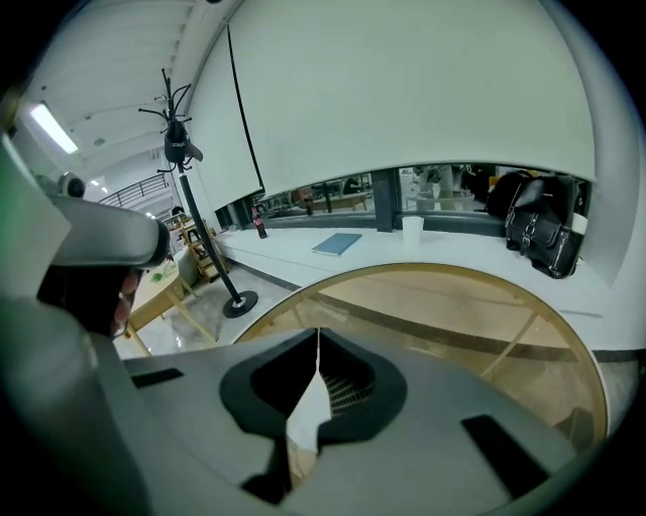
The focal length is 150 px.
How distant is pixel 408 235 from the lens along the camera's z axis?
509 mm

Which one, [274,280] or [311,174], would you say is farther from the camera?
[274,280]

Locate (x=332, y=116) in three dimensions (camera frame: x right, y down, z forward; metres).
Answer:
(0.050, -0.592, 0.510)

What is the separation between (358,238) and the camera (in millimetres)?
693

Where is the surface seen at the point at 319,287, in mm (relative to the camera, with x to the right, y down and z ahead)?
(-3, 73, 347)

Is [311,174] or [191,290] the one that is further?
[191,290]

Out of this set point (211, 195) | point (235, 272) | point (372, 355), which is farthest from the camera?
point (211, 195)

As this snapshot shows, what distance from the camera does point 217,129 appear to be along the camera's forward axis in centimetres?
106.4

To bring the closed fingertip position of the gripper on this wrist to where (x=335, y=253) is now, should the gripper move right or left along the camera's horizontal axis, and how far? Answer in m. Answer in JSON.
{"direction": "right", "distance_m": 0.066}

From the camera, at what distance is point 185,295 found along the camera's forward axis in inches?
53.48

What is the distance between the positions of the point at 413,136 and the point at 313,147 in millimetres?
443

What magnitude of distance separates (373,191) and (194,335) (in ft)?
4.767

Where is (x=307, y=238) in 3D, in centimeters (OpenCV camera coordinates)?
(-7.7, -10.3, 87.5)

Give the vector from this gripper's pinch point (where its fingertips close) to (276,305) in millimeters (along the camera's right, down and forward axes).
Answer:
(-86, 51, 197)

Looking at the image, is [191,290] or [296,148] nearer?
[296,148]

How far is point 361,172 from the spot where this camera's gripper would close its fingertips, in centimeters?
63.8

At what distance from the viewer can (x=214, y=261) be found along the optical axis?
2.872 feet

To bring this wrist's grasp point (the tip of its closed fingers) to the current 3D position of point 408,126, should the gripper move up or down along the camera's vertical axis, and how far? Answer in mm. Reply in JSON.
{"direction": "up", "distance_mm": 495}

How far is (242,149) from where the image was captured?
3.214 feet

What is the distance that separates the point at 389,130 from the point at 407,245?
1.403ft

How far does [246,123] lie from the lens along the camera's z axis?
810 mm

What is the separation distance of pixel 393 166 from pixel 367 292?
472mm

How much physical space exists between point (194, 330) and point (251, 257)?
2.444 ft

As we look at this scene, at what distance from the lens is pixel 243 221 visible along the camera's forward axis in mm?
1716

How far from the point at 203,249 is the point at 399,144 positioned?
279.9 cm

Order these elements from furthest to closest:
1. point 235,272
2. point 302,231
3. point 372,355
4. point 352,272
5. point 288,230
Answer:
1. point 235,272
2. point 288,230
3. point 302,231
4. point 352,272
5. point 372,355

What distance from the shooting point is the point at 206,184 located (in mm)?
1807
